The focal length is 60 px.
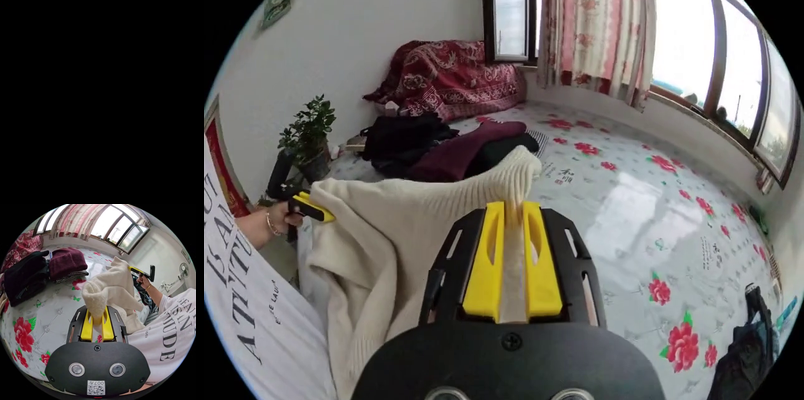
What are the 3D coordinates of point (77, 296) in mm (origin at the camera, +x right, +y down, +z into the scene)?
(-132, -48, 350)

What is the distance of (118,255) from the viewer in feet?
5.07

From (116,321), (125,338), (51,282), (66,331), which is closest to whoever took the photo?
(125,338)

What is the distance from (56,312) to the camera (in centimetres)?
25.0

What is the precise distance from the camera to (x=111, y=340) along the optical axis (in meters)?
0.06

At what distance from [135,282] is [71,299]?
1.15 meters

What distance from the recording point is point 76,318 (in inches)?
3.35

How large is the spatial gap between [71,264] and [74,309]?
26.1cm

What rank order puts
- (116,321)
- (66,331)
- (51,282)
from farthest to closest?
(51,282), (66,331), (116,321)

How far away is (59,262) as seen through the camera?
0.24m

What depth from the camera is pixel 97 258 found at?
87.4 centimetres

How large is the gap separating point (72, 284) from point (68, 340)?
15.54 inches

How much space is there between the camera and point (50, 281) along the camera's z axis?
0.30m

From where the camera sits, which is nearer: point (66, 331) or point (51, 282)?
point (66, 331)

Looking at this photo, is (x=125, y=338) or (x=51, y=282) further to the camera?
(x=51, y=282)

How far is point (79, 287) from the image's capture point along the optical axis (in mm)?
387

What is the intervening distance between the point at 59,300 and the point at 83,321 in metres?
0.29

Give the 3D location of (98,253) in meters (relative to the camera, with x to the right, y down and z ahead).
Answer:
(0.001, -1.267, 1.117)

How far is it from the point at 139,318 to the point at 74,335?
65.8cm

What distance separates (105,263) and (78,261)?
765mm

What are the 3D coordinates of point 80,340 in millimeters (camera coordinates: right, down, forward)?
(-23, 45, 61)

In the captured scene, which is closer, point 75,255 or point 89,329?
point 89,329

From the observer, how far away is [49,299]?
0.835 ft
